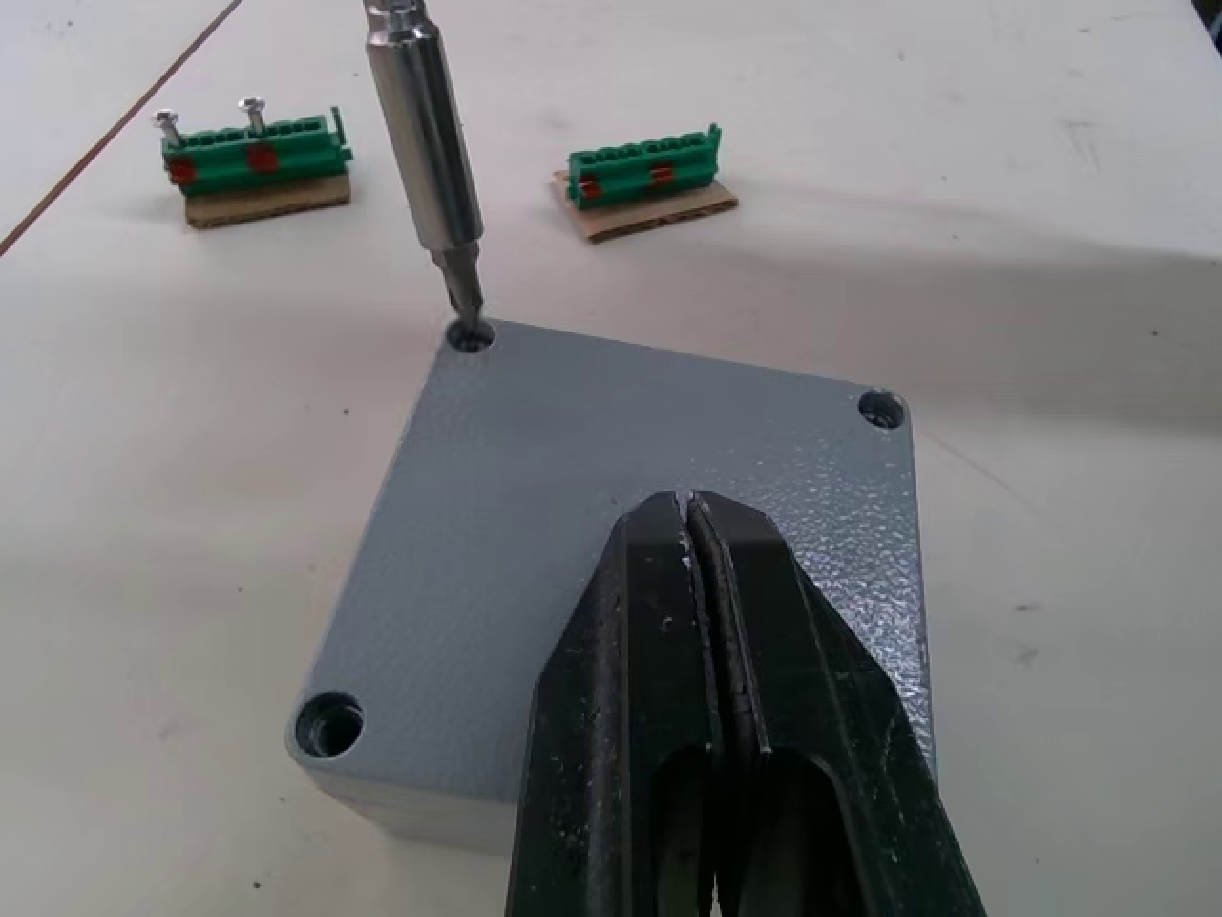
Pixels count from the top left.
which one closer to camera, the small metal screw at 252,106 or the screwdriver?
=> The screwdriver.
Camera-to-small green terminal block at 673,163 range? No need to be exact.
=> 0.22 metres.
